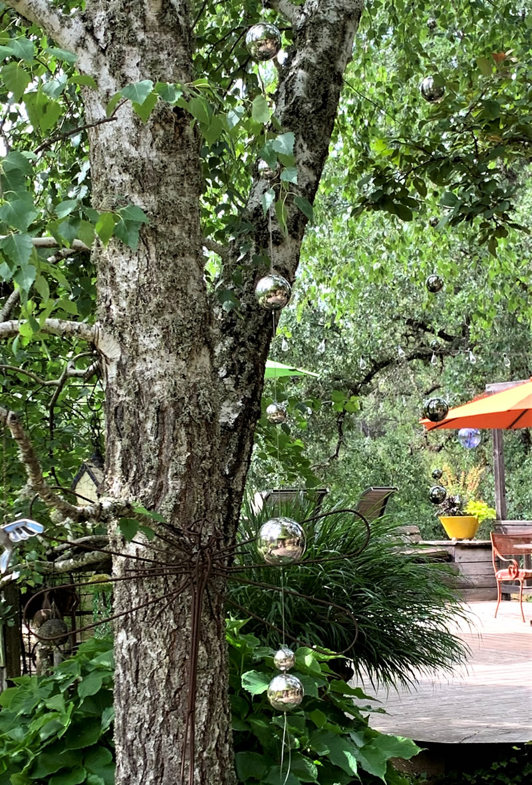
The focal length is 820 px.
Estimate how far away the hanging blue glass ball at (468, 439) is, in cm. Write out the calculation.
Edges: (457, 439), (481, 439)
Actual size ≈ 26.2 cm
Size in the image = 481 − 457 = 24 px
Depth = focal length × actual size ÷ size in the image = 820 × 26.2 ÷ 24 = 895.2 cm
